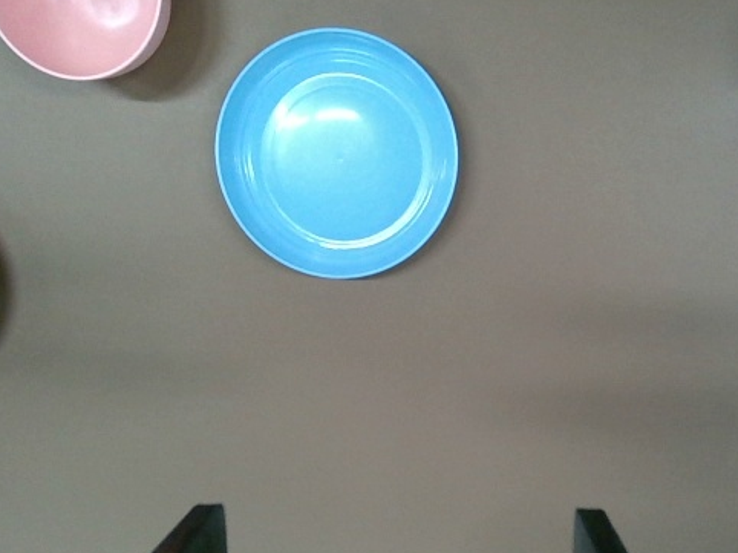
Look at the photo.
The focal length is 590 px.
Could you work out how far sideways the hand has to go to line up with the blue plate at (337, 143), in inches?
left by 3.0
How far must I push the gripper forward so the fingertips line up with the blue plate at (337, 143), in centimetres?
35.2
